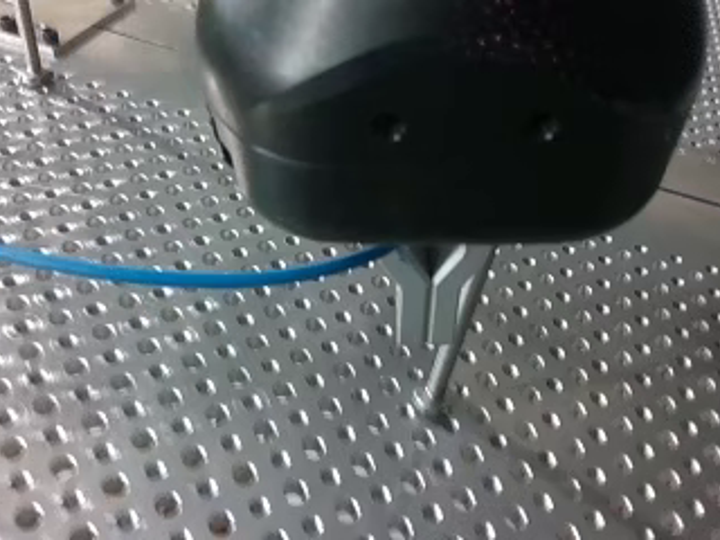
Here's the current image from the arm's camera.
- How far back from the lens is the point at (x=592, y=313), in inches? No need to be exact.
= 13
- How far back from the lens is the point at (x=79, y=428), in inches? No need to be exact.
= 10
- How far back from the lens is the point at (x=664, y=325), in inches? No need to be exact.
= 13
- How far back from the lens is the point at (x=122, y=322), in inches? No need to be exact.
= 12
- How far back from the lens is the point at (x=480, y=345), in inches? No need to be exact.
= 12
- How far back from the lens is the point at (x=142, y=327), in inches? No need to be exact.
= 12
